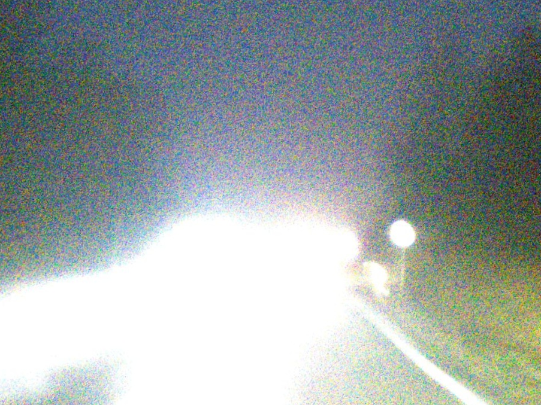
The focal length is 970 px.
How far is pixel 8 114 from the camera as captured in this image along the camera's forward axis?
4218cm

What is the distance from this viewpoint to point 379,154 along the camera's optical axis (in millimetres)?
35835

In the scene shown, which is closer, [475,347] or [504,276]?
[475,347]

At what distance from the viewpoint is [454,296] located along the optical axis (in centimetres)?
3547

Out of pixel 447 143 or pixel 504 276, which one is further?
pixel 447 143

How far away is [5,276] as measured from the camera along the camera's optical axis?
31179mm

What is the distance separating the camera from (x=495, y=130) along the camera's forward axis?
1640 inches

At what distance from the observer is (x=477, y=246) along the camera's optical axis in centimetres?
3539

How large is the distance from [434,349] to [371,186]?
1924 centimetres

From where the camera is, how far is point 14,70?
41285mm

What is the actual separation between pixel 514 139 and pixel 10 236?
2109 centimetres

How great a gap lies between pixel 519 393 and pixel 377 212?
2505 cm

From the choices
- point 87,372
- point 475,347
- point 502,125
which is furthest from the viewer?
point 502,125

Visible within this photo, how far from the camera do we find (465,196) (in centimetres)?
3554

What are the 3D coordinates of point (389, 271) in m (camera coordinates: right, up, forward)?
(4.43, -2.45, 35.86)

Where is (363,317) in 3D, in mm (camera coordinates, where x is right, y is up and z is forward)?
(3512, -4098, 35939)

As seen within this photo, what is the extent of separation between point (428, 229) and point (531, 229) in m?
4.70

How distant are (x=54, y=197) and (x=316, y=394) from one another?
34.8 m

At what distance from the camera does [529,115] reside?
3965 cm

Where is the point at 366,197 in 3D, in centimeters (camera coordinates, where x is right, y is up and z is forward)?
(362, 19, 3612)

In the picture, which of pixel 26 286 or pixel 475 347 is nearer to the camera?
pixel 475 347

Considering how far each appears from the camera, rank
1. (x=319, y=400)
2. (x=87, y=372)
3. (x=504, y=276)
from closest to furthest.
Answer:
(x=319, y=400) < (x=87, y=372) < (x=504, y=276)

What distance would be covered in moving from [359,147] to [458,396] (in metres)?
25.8
